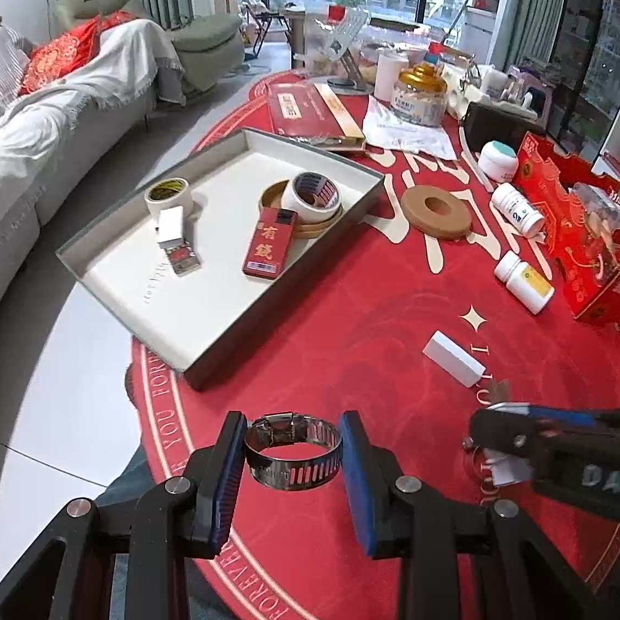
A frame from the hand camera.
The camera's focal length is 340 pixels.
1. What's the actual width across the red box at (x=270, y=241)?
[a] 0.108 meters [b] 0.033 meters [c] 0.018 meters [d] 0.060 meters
[b]
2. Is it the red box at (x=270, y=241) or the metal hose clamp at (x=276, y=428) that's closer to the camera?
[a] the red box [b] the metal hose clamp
[b]
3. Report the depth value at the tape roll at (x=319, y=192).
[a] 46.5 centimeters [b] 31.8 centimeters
[b]
